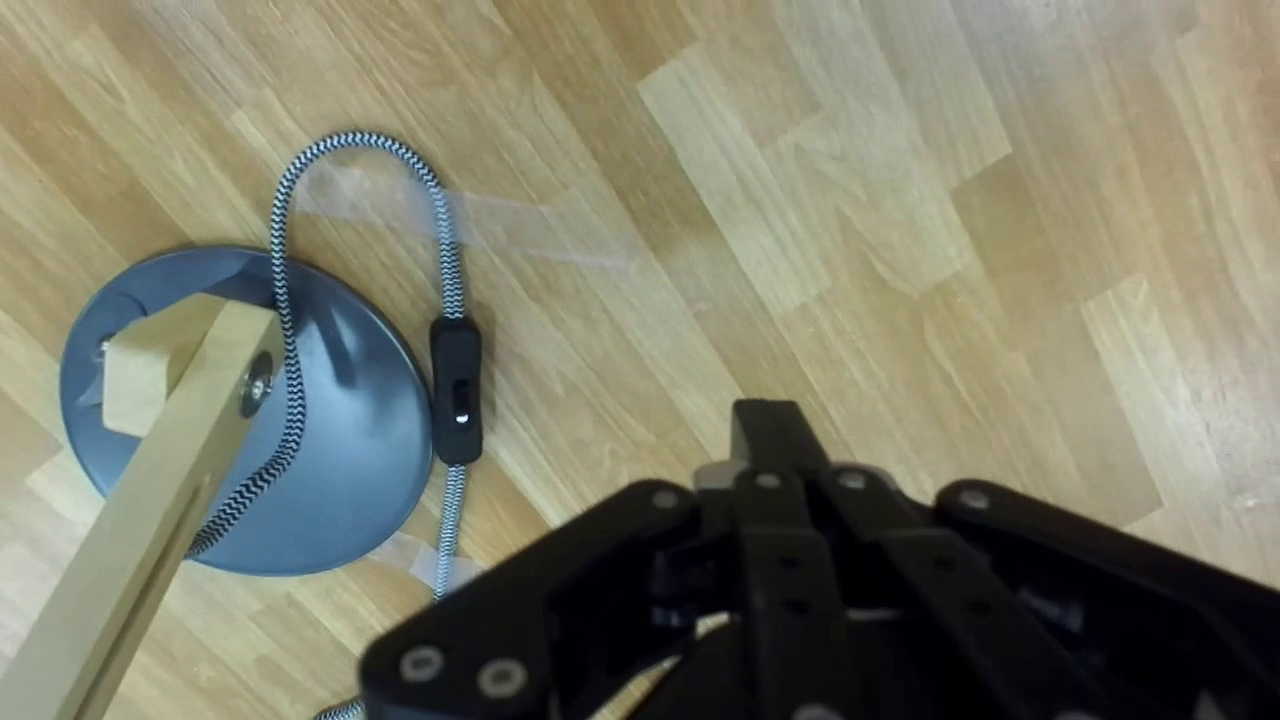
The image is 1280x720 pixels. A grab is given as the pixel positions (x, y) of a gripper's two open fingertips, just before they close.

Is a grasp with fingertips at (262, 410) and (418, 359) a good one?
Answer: No

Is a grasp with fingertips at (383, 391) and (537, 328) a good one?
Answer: Yes

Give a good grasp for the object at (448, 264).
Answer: [[390, 321], [524, 326]]

